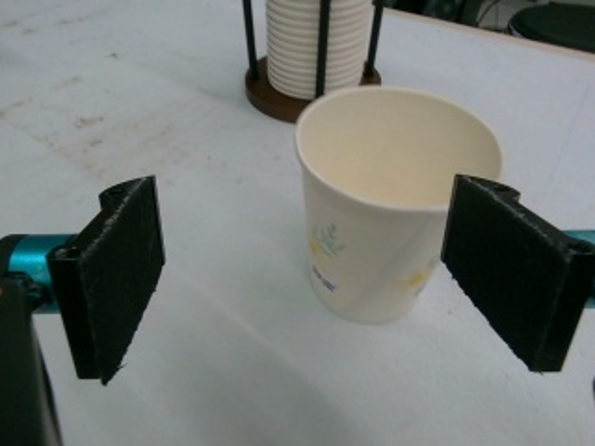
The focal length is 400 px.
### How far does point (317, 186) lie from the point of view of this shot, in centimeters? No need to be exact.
13 cm, roughly.

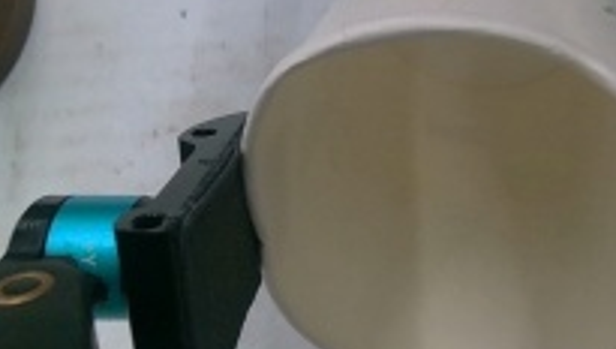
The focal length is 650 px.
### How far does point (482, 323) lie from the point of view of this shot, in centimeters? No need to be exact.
10 cm, roughly.

